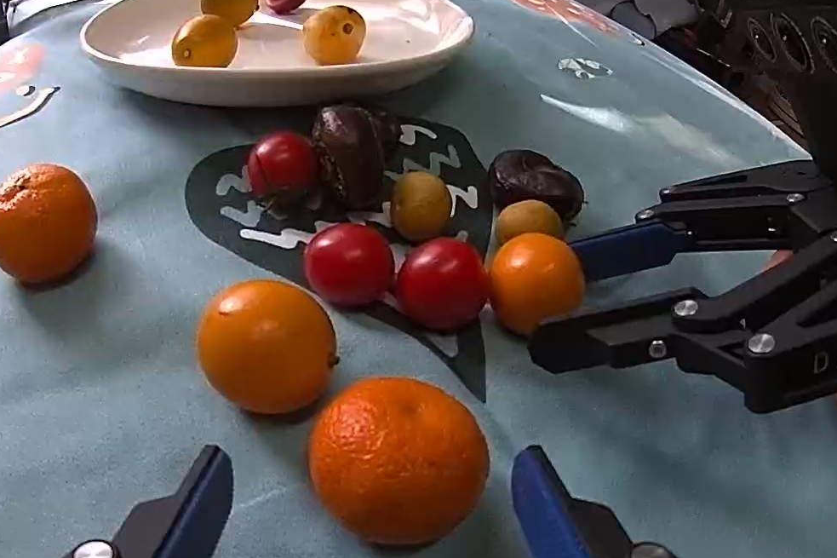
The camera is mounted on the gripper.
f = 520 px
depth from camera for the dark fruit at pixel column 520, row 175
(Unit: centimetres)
Approximately 22 cm
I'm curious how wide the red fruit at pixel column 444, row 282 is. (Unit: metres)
Approximately 0.03 m
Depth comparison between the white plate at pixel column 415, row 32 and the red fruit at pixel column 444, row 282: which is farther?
The white plate
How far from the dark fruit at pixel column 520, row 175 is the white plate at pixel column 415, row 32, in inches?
Approximately 7 in
